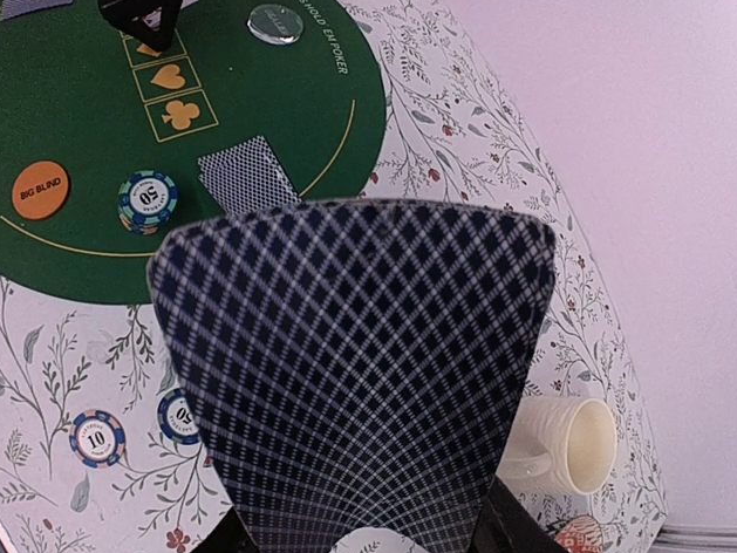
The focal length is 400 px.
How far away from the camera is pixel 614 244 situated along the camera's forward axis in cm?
47.6

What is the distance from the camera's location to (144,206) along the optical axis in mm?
235

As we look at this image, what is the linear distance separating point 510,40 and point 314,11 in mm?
286

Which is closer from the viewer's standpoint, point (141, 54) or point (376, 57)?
point (141, 54)

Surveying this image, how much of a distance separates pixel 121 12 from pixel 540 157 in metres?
0.523

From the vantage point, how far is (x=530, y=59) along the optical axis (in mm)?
476

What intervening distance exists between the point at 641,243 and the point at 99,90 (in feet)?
2.068

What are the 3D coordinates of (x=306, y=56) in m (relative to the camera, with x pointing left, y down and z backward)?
(0.065, -0.229, -0.370)

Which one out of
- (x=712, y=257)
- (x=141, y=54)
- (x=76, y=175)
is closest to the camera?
(x=76, y=175)

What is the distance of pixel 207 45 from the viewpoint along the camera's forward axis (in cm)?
32.3

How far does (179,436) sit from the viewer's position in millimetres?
234

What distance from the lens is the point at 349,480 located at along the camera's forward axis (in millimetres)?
73

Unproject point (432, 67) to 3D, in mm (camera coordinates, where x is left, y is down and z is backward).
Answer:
(-83, -270, -463)

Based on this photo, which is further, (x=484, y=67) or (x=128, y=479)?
(x=484, y=67)

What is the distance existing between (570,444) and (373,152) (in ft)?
1.146

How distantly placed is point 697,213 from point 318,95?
462 mm

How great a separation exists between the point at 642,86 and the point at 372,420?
20.45 inches

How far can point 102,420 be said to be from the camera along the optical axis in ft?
0.696

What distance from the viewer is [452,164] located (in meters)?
0.422

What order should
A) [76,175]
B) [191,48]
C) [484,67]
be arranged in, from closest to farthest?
[76,175] < [191,48] < [484,67]

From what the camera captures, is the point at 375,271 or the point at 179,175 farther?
the point at 179,175

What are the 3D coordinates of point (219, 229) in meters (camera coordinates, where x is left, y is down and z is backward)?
(0.018, -0.006, -0.045)

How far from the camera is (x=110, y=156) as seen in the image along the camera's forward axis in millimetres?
258
